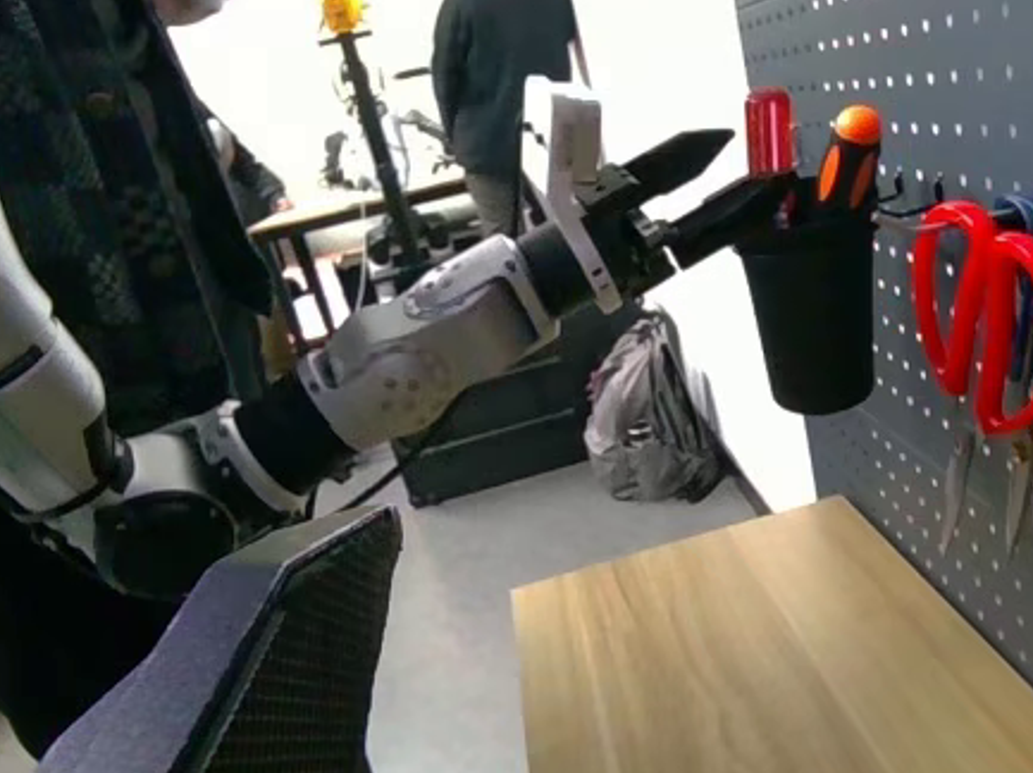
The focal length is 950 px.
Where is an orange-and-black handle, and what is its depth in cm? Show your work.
Position in the image: (848, 175)
Edge pixels: (844, 213), (855, 106)
Span in the image = sqrt((855 - 844)**2 + (213 - 106)**2) = 108 px
Physical span ~ 4.7 cm
Depth = focal length * physical span / span in the image = 950 * 4.7 / 108 = 41.3 cm
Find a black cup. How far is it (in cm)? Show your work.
Position in the image: (809, 270)
Edge pixels: (759, 331), (871, 306)
Span in the image = sqrt((871 - 759)**2 + (331 - 306)**2) = 115 px
Physical span ~ 5.8 cm
Depth = focal length * physical span / span in the image = 950 * 5.8 / 115 = 47.9 cm
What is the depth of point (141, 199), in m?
0.712
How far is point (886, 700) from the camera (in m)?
0.545
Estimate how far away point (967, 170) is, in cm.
43.4
